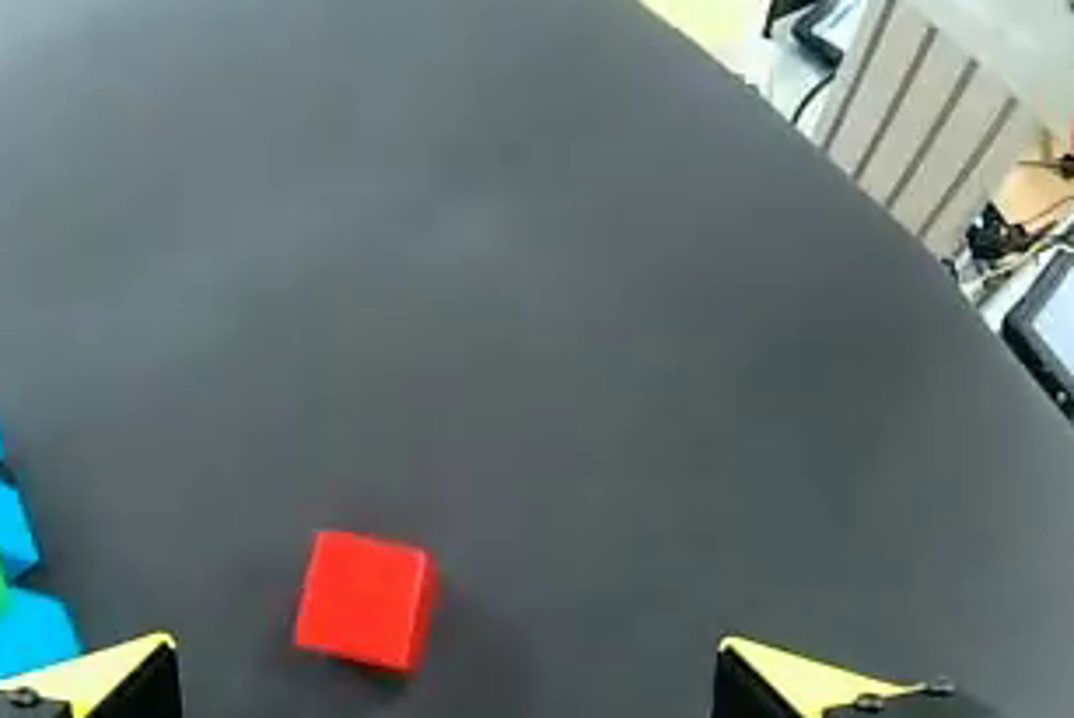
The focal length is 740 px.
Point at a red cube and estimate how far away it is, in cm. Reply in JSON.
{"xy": [365, 593], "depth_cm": 18.4}
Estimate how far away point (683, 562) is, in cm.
20.6
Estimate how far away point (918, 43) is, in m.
0.428
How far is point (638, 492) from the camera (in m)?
0.216
